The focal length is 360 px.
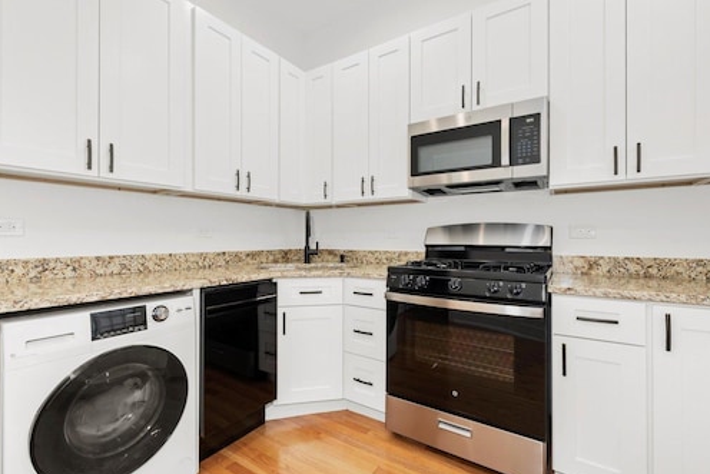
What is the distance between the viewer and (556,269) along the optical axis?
2212 millimetres

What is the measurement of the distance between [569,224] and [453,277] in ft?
3.01

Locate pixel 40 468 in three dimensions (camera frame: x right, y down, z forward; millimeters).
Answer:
(-1058, 782, 1229)

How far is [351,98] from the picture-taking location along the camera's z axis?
2.70 metres

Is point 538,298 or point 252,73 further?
point 252,73

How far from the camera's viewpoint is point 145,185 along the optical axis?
196cm

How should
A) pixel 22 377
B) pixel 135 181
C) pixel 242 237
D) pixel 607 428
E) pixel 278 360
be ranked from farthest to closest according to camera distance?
1. pixel 242 237
2. pixel 278 360
3. pixel 135 181
4. pixel 607 428
5. pixel 22 377

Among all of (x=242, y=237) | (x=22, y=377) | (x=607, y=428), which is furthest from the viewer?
(x=242, y=237)

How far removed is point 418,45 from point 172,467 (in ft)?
9.02

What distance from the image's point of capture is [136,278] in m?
1.93

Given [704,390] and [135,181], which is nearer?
[704,390]

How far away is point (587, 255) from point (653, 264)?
0.31 metres

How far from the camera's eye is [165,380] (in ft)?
5.24

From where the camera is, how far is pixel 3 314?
1.20m

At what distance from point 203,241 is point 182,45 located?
1254mm

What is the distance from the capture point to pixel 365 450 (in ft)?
6.59

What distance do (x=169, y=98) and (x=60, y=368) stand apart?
145 centimetres

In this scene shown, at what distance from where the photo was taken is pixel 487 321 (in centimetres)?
176

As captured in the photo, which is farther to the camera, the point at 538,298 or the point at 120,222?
the point at 120,222

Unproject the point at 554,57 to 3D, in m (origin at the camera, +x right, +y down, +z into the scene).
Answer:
(1.08, -0.97, 1.91)

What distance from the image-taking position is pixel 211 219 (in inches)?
104

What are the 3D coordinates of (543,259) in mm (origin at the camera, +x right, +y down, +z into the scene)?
(1183, 143, 2225)

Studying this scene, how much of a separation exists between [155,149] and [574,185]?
7.46ft
